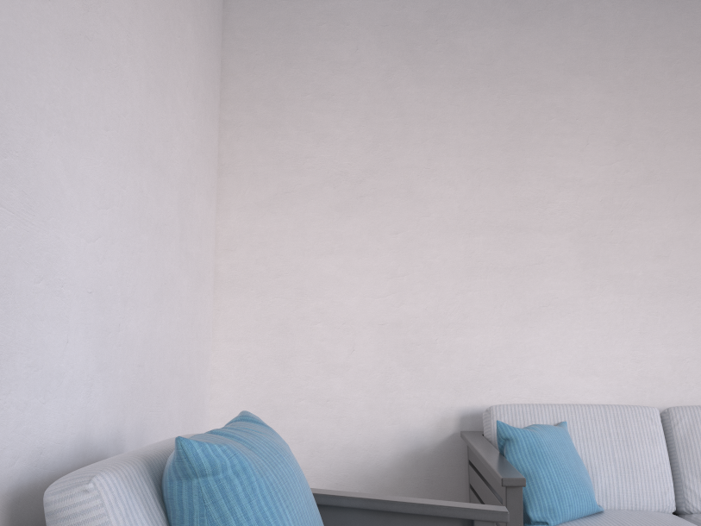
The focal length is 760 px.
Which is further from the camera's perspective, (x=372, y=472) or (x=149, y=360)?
(x=372, y=472)

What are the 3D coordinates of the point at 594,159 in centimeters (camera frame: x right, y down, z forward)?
(101, -43, 315)

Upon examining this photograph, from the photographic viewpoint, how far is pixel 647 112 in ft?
10.4

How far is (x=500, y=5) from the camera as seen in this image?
3229mm

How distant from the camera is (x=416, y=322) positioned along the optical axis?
10.1ft

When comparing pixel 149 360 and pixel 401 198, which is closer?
pixel 149 360

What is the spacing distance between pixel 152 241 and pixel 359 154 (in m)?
1.24

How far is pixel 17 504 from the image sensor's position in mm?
1282

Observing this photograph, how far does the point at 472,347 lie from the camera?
10.0 feet

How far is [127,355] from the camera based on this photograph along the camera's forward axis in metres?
1.90

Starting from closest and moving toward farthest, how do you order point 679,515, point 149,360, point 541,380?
point 149,360 → point 679,515 → point 541,380

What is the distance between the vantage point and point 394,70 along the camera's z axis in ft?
10.5

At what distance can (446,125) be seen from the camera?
10.4 ft

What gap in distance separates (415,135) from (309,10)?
27.2 inches

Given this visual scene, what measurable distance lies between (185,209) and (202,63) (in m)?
0.60

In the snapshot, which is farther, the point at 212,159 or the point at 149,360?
the point at 212,159

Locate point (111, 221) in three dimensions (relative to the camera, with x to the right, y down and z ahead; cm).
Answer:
(-55, -10, 177)

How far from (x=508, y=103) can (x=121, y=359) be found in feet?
6.58

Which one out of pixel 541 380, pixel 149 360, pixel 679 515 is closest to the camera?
pixel 149 360

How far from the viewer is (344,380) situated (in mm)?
3038

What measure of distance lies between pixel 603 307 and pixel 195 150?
5.61ft

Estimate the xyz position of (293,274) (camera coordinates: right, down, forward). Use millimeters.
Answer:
(-229, 47, 3089)

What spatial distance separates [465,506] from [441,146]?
1.77 meters
